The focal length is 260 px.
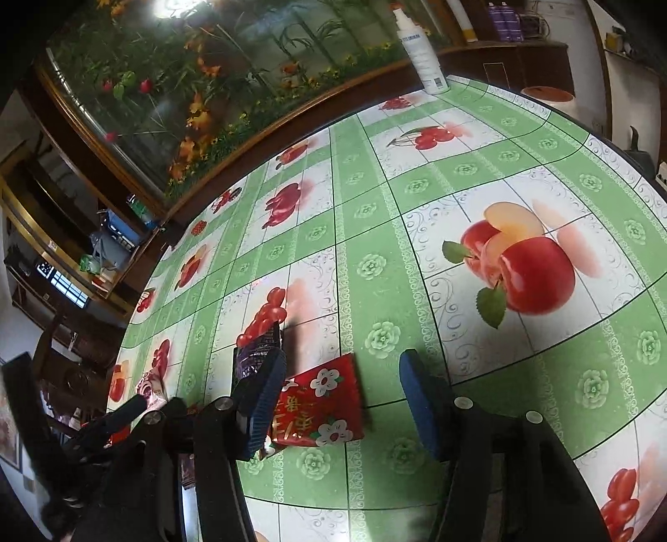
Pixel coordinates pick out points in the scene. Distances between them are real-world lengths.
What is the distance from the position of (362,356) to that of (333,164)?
26.8cm

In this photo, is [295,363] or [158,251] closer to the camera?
[295,363]

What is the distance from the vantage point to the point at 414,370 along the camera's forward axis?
97mm

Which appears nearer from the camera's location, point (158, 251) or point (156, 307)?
point (156, 307)

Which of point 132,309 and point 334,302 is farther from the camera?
point 132,309

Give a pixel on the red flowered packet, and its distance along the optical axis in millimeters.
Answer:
[321, 409], 126 millimeters

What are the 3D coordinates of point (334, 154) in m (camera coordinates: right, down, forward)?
(-0.008, -0.194, 0.339)

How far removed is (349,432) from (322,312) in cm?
8.9

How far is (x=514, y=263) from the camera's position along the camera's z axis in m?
0.126

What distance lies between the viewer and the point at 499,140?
0.620 ft

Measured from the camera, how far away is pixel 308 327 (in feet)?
0.590

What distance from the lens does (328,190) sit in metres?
0.280

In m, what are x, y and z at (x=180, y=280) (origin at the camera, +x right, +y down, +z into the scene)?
(-0.276, -0.011, 0.384)

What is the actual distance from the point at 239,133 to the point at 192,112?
0.276m

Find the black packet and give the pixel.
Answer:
(259, 355)

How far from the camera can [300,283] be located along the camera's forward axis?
21.1 centimetres

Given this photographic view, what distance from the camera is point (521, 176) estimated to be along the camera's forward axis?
155 mm

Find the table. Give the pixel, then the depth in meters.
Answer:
(480, 175), 0.177 meters

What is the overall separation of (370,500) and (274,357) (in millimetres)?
89

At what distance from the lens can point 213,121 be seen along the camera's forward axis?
0.927 meters
